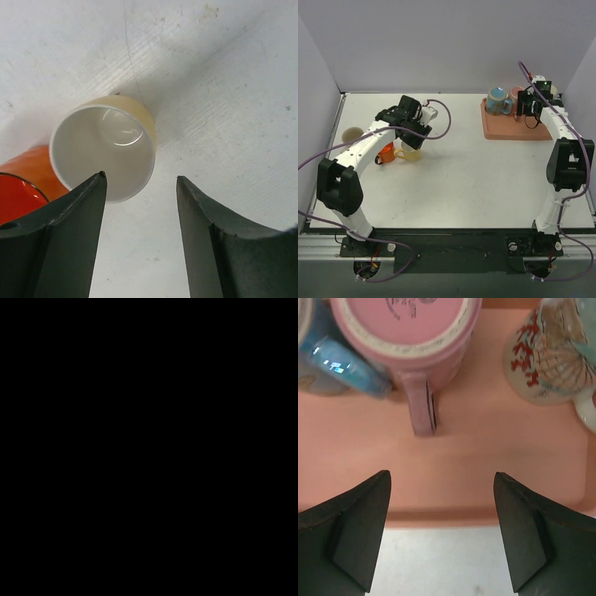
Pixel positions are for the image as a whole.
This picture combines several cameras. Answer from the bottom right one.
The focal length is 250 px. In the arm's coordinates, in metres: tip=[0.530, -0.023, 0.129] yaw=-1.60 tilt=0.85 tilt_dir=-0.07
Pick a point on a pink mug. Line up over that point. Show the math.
Pink mug: at (405, 335)
Going straight down, the gripper lands at: (438, 462)
Gap right in the picture ≈ -0.021 m
Gap up in the picture ≈ 0.078 m
Picture right, in the arm's axes = (cos(yaw), sin(yaw)) = (cos(-1.60), sin(-1.60)) = (-0.029, -1.000)
Picture up, in the arm's axes = (-sin(yaw), cos(yaw)) = (1.000, -0.029)
Move = gap right · picture right + gap up · picture up = -0.021 · (-0.029, -1.000) + 0.078 · (1.000, -0.029) = (0.079, 0.019) m
Target = tip + move = (0.530, -0.023) + (0.079, 0.019) = (0.609, -0.004) m
Length of the move = √(0.079² + 0.019²) = 0.081 m
Lined up before moving (within 0.02 m)? 0.081 ≥ 0.02, so no
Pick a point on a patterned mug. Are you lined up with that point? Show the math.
Patterned mug: at (554, 359)
Going straight down, the gripper lands at: (438, 462)
Gap right in the picture ≈ 0.077 m
Gap up in the picture ≈ 0.079 m
Picture right, in the arm's axes = (cos(yaw), sin(yaw)) = (cos(-1.60), sin(-1.60)) = (-0.029, -1.000)
Picture up, in the arm's axes = (-sin(yaw), cos(yaw)) = (1.000, -0.029)
Move = gap right · picture right + gap up · picture up = 0.077 · (-0.029, -1.000) + 0.079 · (1.000, -0.029) = (0.077, -0.079) m
Target = tip + move = (0.530, -0.023) + (0.077, -0.079) = (0.607, -0.102) m
Length of the move = √(0.077² + (-0.079)²) = 0.110 m
Lined up (within 0.02 m)? 0.110 ≥ 0.02, so no
